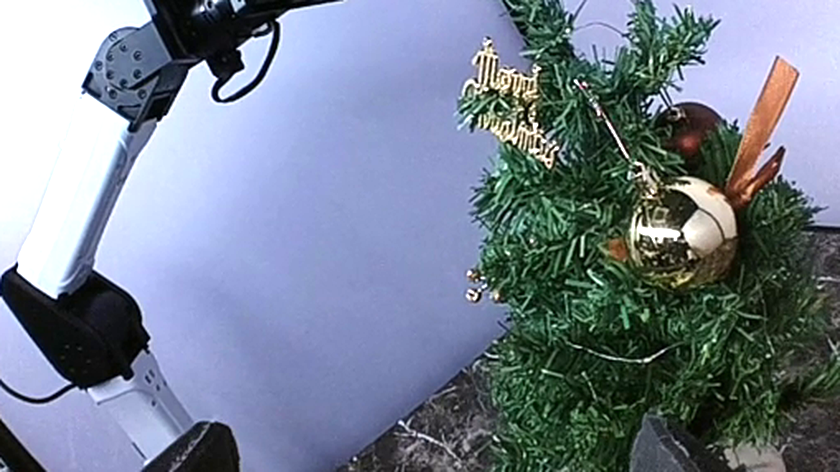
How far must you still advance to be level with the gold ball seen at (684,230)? 11.1 cm
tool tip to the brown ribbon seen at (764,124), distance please 20.7 cm
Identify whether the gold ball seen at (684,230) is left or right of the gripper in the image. right
